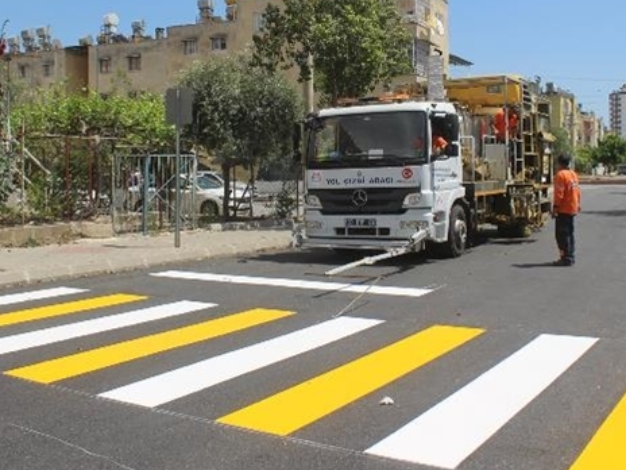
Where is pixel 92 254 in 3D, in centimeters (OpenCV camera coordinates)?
(-390, 34, 1482)

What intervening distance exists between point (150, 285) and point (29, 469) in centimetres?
729

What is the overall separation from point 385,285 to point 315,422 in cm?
623

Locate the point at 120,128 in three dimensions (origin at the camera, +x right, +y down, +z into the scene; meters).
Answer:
(-6.10, -3.36, 26.56)

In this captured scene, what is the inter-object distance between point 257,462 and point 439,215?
9767 mm

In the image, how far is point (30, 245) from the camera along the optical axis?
15920mm

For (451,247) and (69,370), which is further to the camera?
(451,247)

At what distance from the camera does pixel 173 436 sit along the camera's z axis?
5153 millimetres

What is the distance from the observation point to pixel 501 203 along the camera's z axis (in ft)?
57.7

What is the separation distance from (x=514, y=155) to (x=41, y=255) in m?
9.78

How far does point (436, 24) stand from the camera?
58.8 meters

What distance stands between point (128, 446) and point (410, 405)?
6.42 ft

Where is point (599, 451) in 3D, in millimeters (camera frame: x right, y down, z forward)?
(1676, 1266, 4808)

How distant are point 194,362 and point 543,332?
3.46 meters

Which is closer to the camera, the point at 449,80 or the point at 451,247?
the point at 451,247

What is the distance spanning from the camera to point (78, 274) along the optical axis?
510 inches

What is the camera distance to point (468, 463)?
15.2 ft

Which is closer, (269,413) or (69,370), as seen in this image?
(269,413)

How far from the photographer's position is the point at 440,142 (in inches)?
542

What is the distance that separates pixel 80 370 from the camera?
6.89 meters

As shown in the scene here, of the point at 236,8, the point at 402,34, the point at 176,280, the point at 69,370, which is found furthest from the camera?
the point at 236,8

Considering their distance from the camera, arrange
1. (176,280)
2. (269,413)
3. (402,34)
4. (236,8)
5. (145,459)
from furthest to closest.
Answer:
(236,8) > (402,34) > (176,280) > (269,413) > (145,459)

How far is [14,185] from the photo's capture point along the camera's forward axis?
15.9 m
